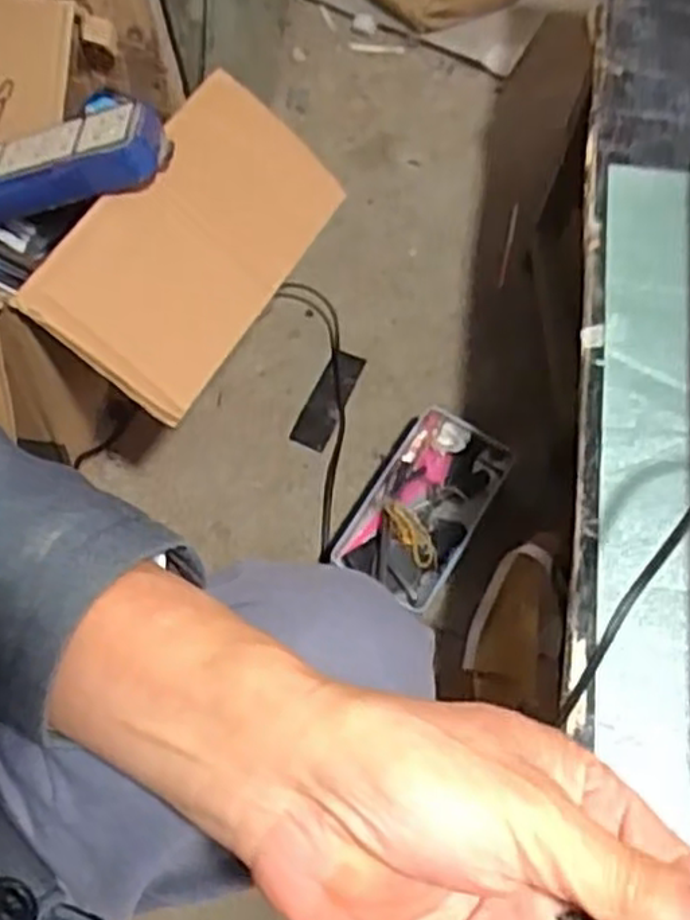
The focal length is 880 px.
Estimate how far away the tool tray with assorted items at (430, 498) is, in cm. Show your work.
Endpoints: (470, 424), (377, 581)
Physical size: about 17.2 cm
Size in the image = sqrt((470 - 377)^2 + (581 - 424)^2) = 182 px
Depth = focal length * physical size / size in the image = 880 * 17.2 / 182 = 83.2 cm
